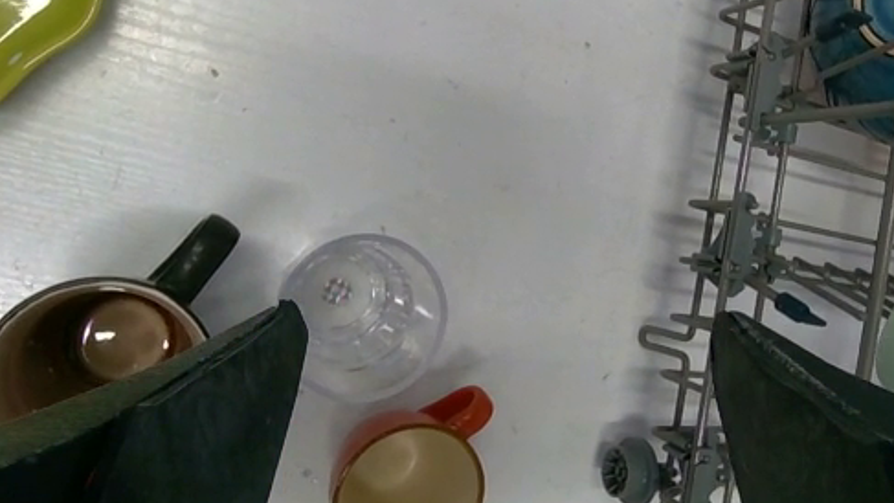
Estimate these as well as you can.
Moving the dark brown mug located at 81,335 over to the small orange cup located at 408,481 requires a horizontal shift in the frame to the right.
Toward the dark brown mug located at 81,335, the small orange cup located at 408,481 must move in the image in this vertical direction: up.
